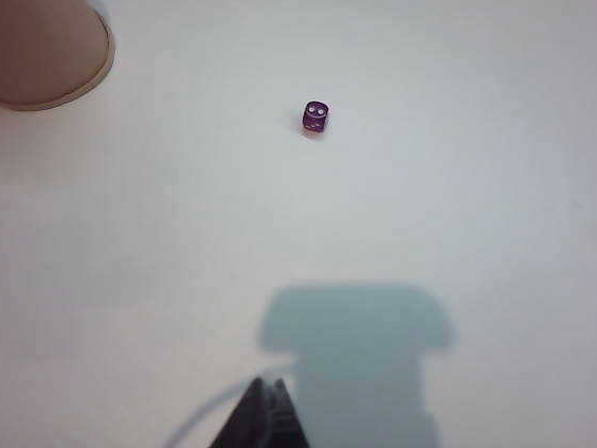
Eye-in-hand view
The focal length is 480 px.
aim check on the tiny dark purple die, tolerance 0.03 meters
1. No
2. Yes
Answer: 2
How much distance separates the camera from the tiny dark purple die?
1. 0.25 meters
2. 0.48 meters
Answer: 1
